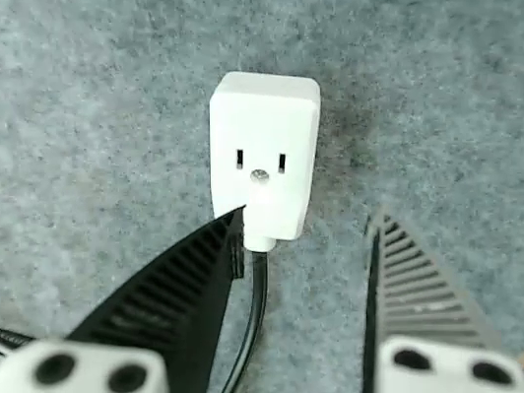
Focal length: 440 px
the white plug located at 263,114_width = 28 millimeters
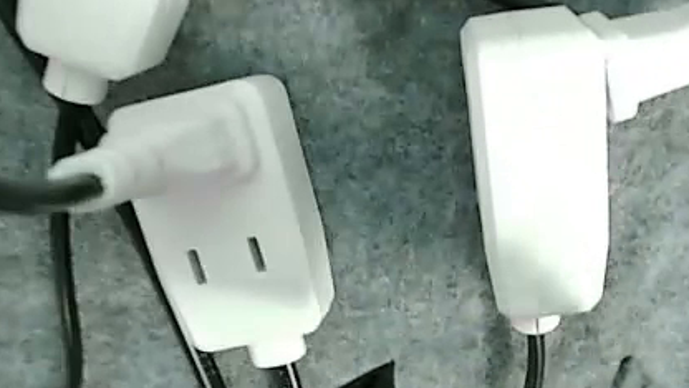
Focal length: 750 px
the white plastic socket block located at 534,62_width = 20 millimeters
